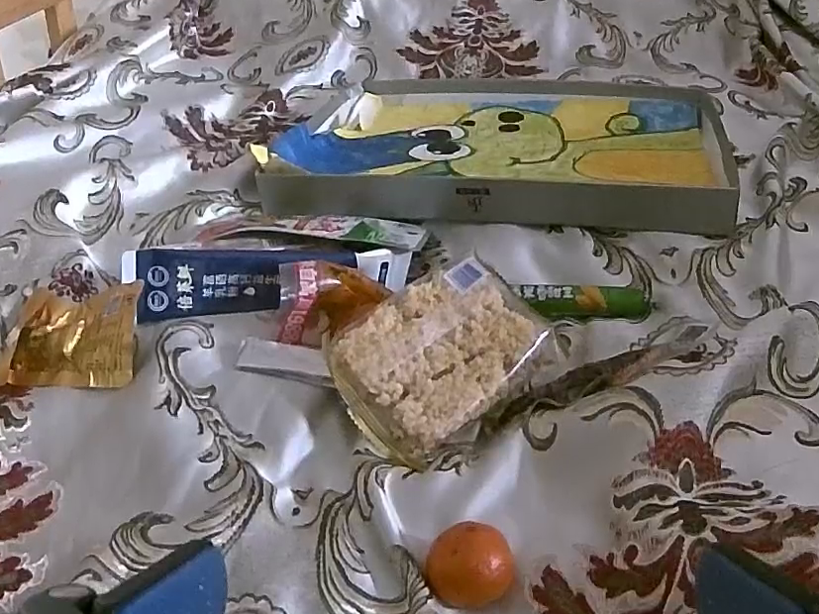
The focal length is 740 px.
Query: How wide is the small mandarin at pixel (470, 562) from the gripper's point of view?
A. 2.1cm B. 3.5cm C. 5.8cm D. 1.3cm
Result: B
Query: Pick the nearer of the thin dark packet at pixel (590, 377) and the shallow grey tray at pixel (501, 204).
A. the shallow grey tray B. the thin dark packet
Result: B
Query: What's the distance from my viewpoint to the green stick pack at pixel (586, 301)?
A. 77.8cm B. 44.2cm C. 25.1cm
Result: B
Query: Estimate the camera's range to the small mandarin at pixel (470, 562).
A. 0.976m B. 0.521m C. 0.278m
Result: C
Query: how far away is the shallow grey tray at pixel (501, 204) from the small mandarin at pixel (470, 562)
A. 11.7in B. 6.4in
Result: A
